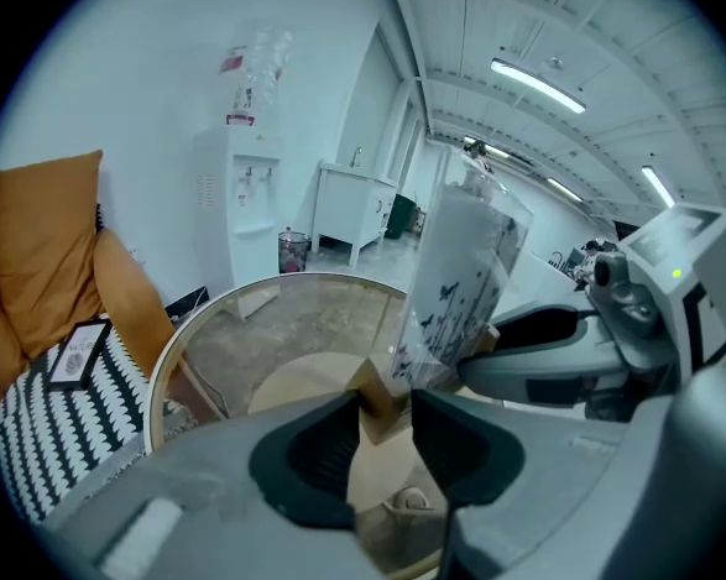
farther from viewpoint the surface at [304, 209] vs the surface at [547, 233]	surface at [547, 233]
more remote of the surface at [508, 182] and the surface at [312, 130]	surface at [508, 182]
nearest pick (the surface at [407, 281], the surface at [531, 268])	surface at [407, 281]
